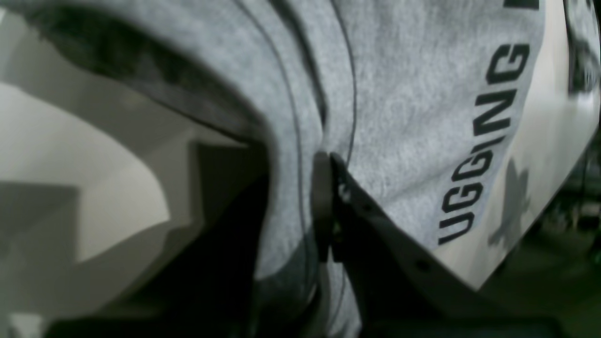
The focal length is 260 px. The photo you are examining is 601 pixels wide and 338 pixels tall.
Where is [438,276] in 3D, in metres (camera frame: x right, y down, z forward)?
(0.031, 0.024, 0.058)

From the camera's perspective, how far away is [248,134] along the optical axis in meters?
0.09

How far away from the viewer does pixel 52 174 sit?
2.88 inches

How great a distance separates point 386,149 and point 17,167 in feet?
0.46

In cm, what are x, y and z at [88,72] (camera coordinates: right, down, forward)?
(-6.1, -2.8, 7.1)

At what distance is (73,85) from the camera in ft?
0.24

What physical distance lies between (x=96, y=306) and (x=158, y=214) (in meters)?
0.04

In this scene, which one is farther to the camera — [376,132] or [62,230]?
[376,132]

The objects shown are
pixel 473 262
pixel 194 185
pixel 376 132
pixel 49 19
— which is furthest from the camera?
pixel 473 262

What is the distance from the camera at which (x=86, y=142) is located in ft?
0.25

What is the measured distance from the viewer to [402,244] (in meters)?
0.07

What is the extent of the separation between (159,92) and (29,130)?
35 mm

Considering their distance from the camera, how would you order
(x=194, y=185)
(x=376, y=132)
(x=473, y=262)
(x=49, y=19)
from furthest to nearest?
(x=473, y=262) > (x=376, y=132) > (x=194, y=185) > (x=49, y=19)

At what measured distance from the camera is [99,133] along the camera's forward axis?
0.255 feet

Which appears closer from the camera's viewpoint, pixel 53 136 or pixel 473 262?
pixel 53 136

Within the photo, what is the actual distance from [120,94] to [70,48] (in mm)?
15

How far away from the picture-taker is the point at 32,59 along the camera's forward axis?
2.64 inches

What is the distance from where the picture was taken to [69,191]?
7.6 centimetres

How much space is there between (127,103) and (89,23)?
2.2 cm

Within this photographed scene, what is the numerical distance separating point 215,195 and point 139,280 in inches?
1.58

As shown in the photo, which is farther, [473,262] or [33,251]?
[473,262]

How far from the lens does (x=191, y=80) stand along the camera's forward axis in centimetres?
7.9

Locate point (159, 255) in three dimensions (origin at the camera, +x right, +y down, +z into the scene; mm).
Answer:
(-54, 31, 93)
